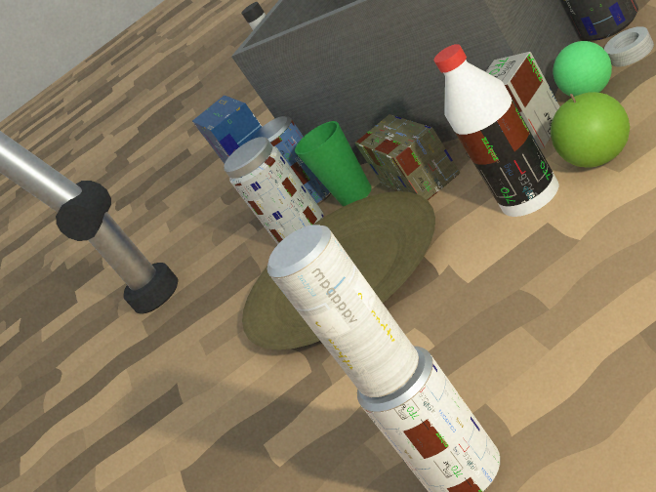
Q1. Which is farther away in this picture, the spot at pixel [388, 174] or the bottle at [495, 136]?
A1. spot at pixel [388, 174]

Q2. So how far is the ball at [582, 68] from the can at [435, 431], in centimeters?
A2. 55.4

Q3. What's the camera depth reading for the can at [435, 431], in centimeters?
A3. 71.1

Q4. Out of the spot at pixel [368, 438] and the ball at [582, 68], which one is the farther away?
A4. ball at [582, 68]

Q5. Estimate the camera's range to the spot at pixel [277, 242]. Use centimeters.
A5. 127.2

